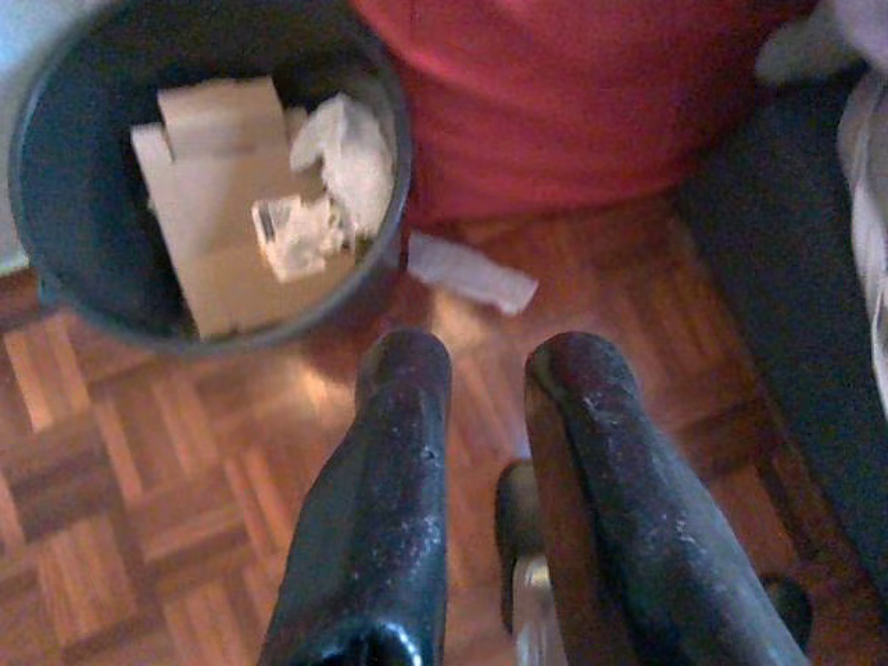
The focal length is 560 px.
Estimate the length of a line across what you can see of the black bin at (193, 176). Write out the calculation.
Real size ≈ 30.0 cm
Endpoints: (10, 176), (410, 176)
Apparent size = 410 - 10 = 400 px
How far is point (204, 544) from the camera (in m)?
0.635
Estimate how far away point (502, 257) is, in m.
0.678
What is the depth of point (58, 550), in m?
0.639
